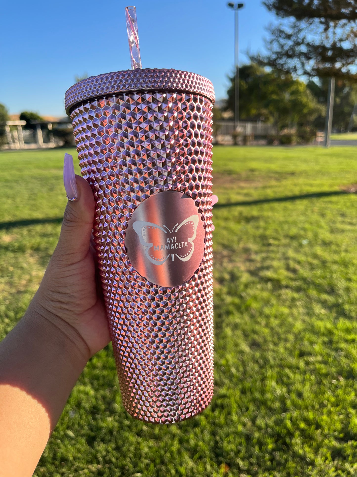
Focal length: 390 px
<question>Compute the real length of the studded tumbler lid. (in mm) Roughly is fine. Answer in JSON.</question>
<answer>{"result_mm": 89}</answer>
<question>Compute the real length of the long lavender acrylic nail at pixel (69, 178). (in mm) Roughly is fine. Answer in JSON.</question>
<answer>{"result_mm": 33}</answer>
<question>How wide do my fingers need to spread to hold the clear plastic straw in mm? Roughly is fine. Answer in JSON.</question>
<answer>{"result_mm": 7}</answer>
<question>What's the distance to the long lavender acrylic nail at pixel (69, 178) from the camera position in mm? Roughly is fine. Answer in JSON.</question>
<answer>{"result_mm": 261}</answer>
<question>camera to the studded tumbler lid distance pls
(in mm) Roughly is fine. Answer in JSON.</question>
<answer>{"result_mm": 241}</answer>
